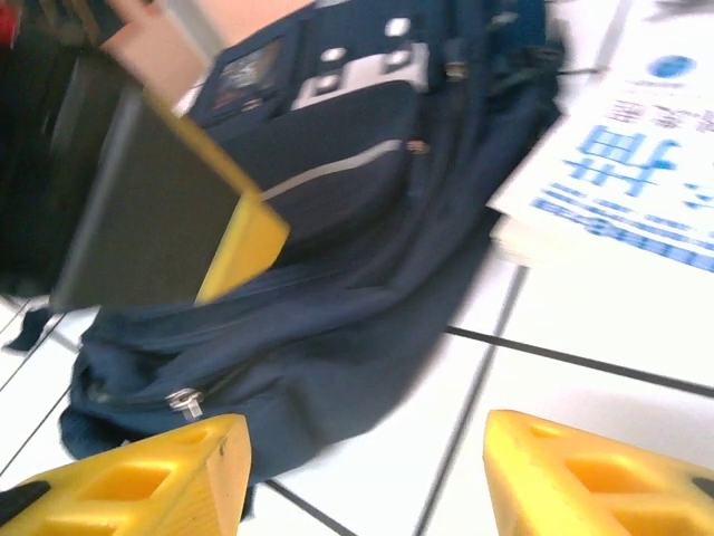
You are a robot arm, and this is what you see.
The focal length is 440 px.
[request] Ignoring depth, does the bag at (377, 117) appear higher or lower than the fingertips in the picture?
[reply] Higher.
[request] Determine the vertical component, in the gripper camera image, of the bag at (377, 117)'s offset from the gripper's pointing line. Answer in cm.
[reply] 3.7 cm up.
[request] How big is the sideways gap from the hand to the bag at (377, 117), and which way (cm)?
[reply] 1.0 cm to the right.
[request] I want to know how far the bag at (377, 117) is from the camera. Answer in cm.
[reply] 26.7 cm.
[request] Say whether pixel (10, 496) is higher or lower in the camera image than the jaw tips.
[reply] Lower.
